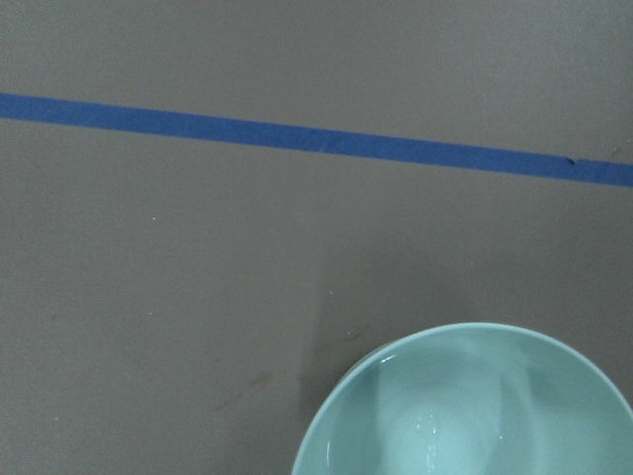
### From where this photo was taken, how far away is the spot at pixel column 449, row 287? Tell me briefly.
Maybe 7.7 inches.

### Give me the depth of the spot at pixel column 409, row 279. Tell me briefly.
7.6 inches.

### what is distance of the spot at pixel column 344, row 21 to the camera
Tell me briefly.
Around 7.7 inches.

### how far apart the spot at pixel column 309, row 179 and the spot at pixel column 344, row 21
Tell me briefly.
Looks like 2.7 inches.

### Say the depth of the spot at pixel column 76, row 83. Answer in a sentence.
I'd estimate 7.4 inches.

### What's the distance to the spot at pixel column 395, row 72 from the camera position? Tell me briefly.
7.7 inches, roughly.

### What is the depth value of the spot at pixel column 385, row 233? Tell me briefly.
Roughly 7.6 inches from the viewpoint.

